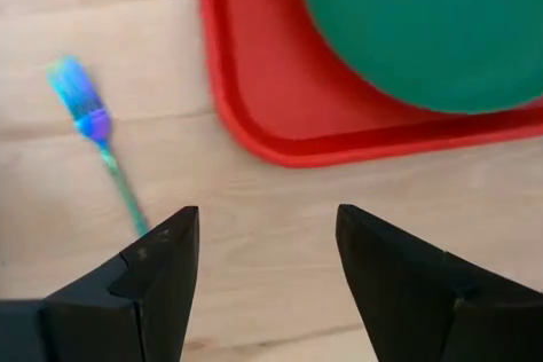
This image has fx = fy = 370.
The gripper backs away from the tray at pixel 309,117 by moving to the left.
compared to the fork at pixel 72,86, the tray at pixel 309,117 is more to the right in this shot.
